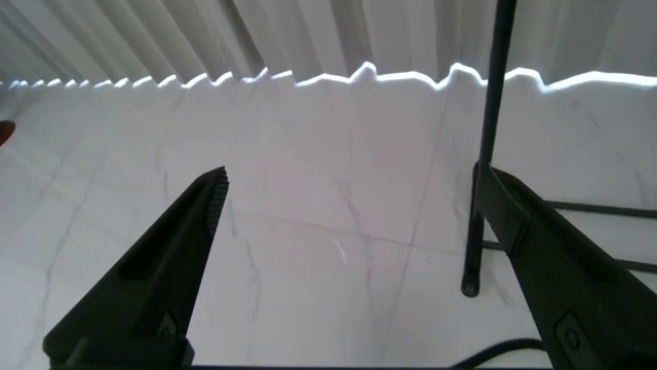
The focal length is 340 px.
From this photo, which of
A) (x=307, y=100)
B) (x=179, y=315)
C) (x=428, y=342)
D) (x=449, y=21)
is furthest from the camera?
(x=307, y=100)

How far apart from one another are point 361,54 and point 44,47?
1597mm

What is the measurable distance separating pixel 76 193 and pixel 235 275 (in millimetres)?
846

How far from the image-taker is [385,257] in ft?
2.819

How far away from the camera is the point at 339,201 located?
98.9 centimetres

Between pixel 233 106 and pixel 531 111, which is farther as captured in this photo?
pixel 233 106

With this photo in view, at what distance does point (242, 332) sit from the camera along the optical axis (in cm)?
84.3

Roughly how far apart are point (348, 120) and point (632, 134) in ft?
2.588

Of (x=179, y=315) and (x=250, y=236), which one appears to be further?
(x=250, y=236)

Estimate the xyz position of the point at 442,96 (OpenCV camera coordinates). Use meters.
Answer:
(0.389, -0.297, 1.086)

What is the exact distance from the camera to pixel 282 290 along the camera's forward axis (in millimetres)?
873

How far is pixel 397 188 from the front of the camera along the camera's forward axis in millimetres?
965

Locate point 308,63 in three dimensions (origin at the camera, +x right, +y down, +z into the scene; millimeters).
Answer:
(-58, -455, 1226)

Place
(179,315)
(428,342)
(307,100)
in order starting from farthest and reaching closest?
(307,100) > (428,342) > (179,315)

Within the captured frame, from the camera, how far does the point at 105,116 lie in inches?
60.66

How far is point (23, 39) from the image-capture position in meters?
1.634

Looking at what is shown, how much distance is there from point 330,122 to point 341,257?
1.639ft

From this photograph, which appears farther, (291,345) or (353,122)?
(353,122)

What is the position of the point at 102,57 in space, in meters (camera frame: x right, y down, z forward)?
(-1.039, -0.608, 1.549)

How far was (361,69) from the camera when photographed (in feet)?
4.027

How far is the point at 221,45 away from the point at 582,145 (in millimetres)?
1274

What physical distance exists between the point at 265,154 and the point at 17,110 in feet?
5.326

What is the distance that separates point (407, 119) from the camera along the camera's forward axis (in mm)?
1088
